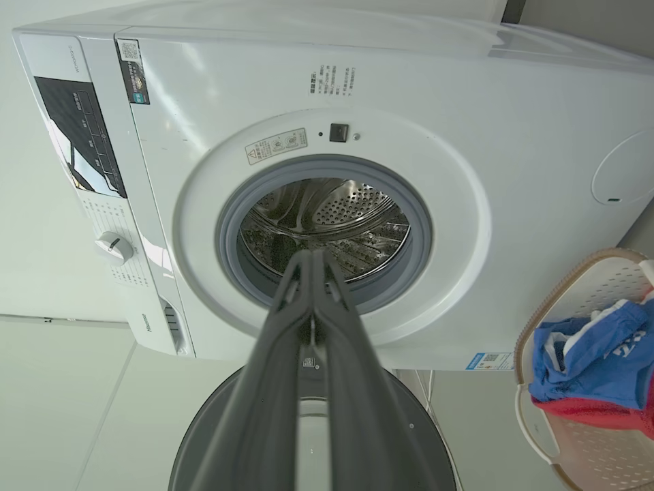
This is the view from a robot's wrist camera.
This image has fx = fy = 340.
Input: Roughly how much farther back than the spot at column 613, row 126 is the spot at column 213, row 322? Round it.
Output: Around 22 centimeters deeper.
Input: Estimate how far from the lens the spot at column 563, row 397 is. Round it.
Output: The camera is 47 centimeters from the spot at column 563, row 397.
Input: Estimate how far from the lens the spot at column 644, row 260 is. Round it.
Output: Its depth is about 37 centimeters.
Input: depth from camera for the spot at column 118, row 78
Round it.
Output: Maybe 35 centimeters.
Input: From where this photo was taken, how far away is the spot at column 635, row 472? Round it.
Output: 45 centimeters from the camera.
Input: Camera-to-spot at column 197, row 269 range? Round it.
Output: Roughly 55 centimeters from the viewpoint.
